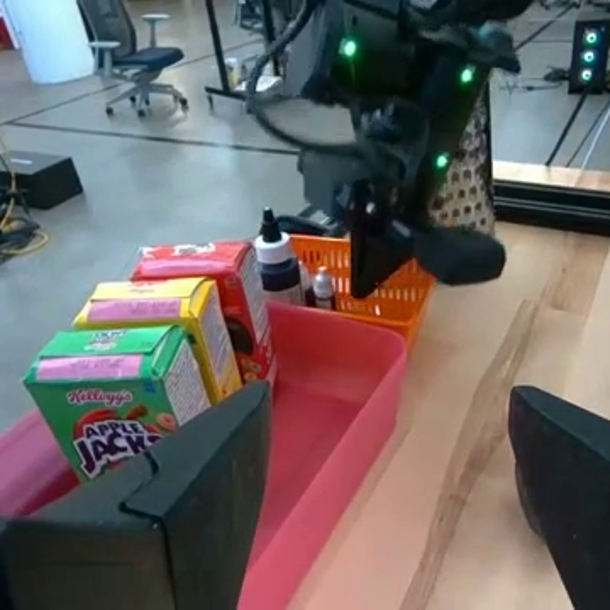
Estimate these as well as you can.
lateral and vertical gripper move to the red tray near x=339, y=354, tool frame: 1.3 cm to the left, 11.1 cm down.
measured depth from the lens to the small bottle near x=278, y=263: 42.4 cm.
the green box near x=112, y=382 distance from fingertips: 19.9 cm.
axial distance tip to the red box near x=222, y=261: 23.8 cm.
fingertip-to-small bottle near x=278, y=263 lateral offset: 6.0 cm to the left.
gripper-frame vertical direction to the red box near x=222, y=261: Down.
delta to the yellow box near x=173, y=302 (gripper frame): 10.4 cm to the left, 4.5 cm down, 19.1 cm forward.
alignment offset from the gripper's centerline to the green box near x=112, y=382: 12.2 cm to the left, 6.8 cm down.
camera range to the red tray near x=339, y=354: 39.7 cm.
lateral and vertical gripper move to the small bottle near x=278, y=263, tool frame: 6.0 cm to the left, 5.6 cm down.
